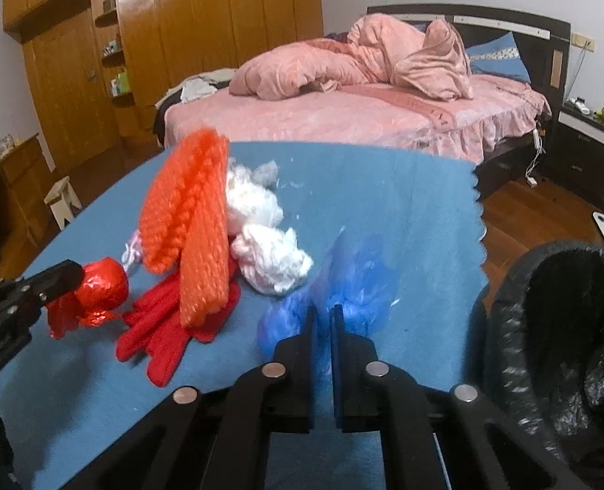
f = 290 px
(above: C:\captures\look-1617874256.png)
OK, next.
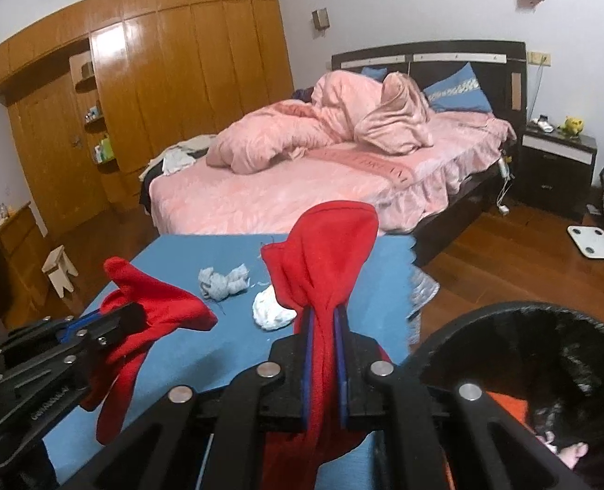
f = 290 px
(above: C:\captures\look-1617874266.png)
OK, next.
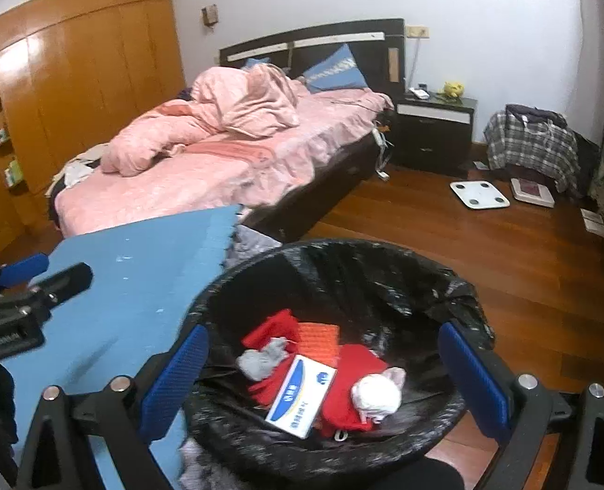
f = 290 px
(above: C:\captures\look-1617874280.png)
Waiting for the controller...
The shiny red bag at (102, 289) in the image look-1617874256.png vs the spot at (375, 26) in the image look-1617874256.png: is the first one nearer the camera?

Yes

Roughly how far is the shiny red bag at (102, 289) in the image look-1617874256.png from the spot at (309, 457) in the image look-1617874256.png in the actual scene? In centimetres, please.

Approximately 16.7 cm.

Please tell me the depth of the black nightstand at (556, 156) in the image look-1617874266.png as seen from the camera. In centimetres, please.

About 104.8 cm.

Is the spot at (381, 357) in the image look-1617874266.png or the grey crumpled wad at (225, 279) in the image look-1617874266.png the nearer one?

The spot at (381, 357) in the image look-1617874266.png, I think.

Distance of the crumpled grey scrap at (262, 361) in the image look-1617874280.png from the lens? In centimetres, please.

36.5 cm.

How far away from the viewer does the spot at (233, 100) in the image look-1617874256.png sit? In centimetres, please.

Its depth is about 108.2 cm.

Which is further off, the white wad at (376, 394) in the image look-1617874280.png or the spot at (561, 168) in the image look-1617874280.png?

The spot at (561, 168) in the image look-1617874280.png is deeper.

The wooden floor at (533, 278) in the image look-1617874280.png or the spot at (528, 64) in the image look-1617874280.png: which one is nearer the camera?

The wooden floor at (533, 278) in the image look-1617874280.png is in front.

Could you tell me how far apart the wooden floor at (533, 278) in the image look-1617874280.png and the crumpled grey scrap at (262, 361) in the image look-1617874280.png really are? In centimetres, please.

I get 111.6 cm.

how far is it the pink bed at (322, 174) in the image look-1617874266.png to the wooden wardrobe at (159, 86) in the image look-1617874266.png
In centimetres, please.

Roughly 263.5 cm in a straight line.

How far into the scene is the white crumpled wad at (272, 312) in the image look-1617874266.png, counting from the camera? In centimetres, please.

33.9 cm or so.

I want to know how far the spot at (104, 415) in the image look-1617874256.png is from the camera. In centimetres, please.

Maybe 14.4 cm.

